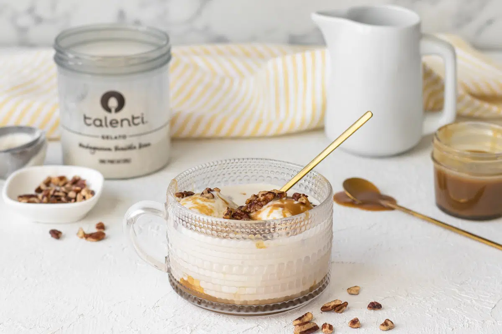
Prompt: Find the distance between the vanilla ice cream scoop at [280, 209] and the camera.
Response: 67.0 centimetres

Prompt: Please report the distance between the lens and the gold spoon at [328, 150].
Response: 69.8 centimetres

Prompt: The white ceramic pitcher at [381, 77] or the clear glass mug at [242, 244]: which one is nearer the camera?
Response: the clear glass mug

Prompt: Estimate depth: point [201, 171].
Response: 73.4 centimetres

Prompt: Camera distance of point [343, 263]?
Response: 74.2 centimetres

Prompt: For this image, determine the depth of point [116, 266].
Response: 73.5 centimetres

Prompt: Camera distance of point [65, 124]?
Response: 85.9 centimetres

